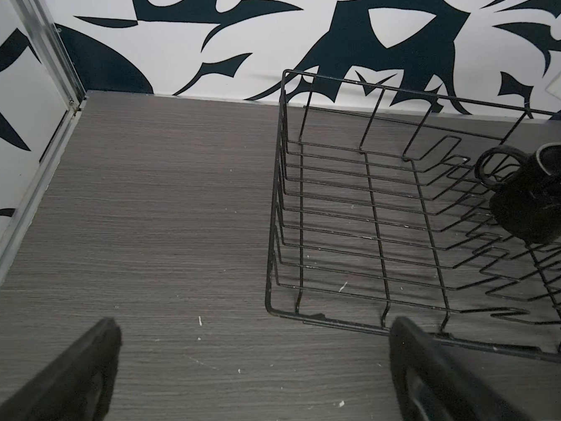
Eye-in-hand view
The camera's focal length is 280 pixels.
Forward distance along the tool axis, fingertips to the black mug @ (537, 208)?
21.2 centimetres.
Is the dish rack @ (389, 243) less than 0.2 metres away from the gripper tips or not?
No.
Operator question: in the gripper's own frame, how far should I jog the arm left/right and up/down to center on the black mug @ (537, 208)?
33.8 centimetres right, 9.0 centimetres down.
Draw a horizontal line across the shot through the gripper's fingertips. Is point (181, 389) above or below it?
Below.
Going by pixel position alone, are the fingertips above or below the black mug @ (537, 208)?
Below.
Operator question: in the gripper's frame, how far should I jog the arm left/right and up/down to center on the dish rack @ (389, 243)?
20.6 centimetres right, 17.7 centimetres down.
